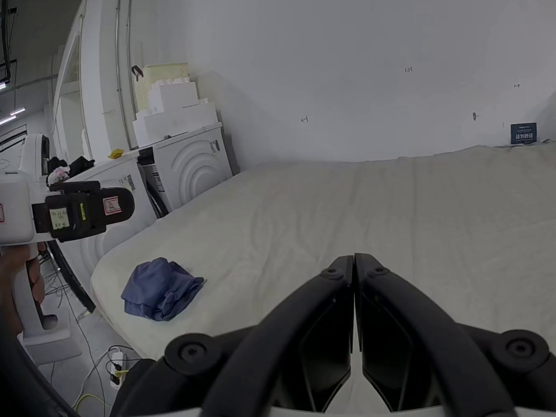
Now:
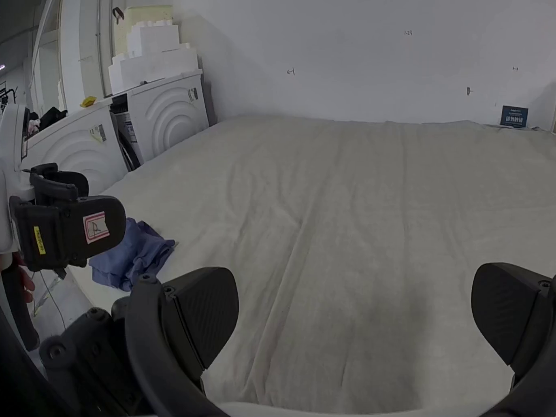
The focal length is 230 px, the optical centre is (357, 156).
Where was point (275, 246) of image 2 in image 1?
[294, 280]
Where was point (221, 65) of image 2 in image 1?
[239, 118]
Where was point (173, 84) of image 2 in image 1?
[195, 137]
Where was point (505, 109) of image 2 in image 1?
[513, 127]
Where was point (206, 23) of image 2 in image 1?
[221, 79]
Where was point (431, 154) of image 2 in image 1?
[441, 183]
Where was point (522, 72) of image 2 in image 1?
[524, 87]
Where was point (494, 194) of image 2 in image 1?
[503, 215]
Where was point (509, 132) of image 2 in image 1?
[519, 150]
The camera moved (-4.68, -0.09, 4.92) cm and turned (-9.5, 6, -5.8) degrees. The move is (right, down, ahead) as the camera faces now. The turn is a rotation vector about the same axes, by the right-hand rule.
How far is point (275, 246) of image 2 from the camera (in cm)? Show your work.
Match in image 1: (294, 280)
Lens distortion: too large to triangulate
Depth by eye ≈ 42.8 cm
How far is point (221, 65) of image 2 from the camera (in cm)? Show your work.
Match in image 1: (239, 118)
Lens distortion: too large to triangulate
Depth by eye ≈ 125.2 cm
